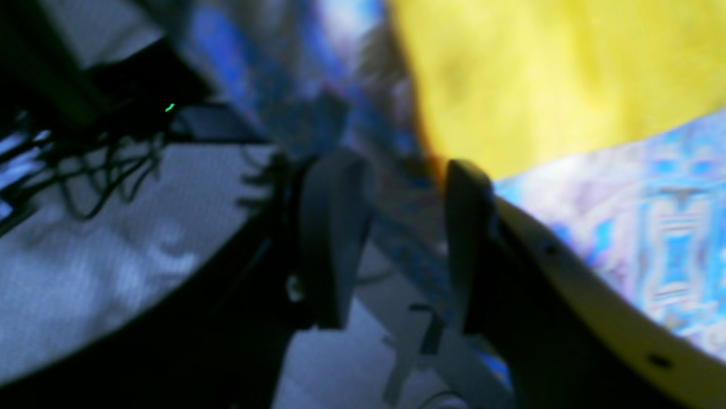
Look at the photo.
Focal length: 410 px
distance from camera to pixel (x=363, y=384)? 101.0 centimeters
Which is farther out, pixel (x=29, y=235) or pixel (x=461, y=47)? pixel (x=29, y=235)
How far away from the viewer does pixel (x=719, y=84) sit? 21.3 centimeters
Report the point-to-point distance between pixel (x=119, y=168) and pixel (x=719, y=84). 81.4 centimeters
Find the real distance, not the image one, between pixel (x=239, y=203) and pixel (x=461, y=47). 75.7 centimeters
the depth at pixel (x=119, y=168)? 73.9 centimeters
